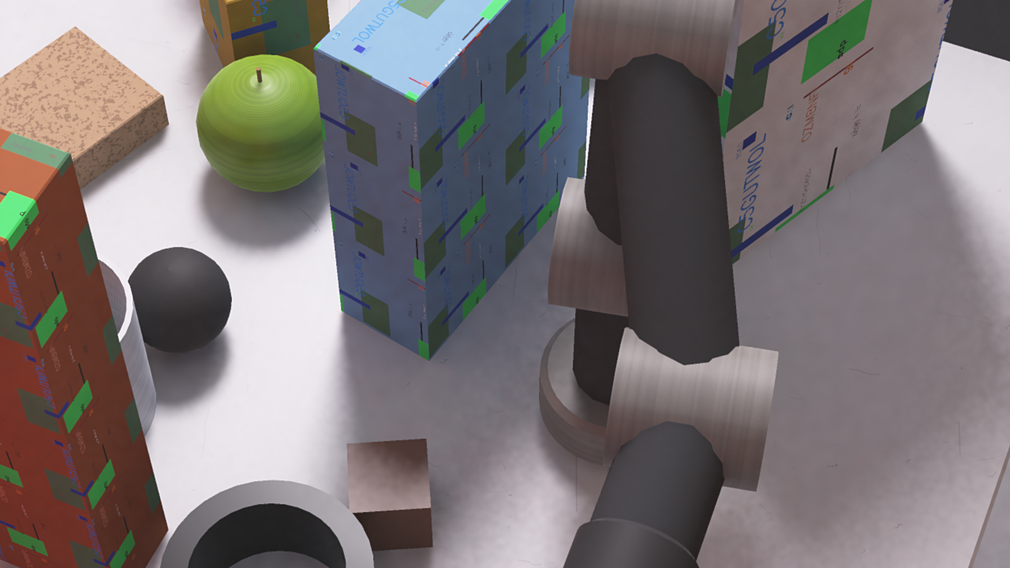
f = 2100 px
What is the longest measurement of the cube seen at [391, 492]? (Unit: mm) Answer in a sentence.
The length of the cube seen at [391, 492] is about 55 mm.

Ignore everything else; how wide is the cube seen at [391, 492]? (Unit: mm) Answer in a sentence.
From the image, the width of the cube seen at [391, 492] is estimated at 40 mm.

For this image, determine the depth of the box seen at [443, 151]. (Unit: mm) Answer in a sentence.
The box seen at [443, 151] appears at a camera distance of 1009 mm.

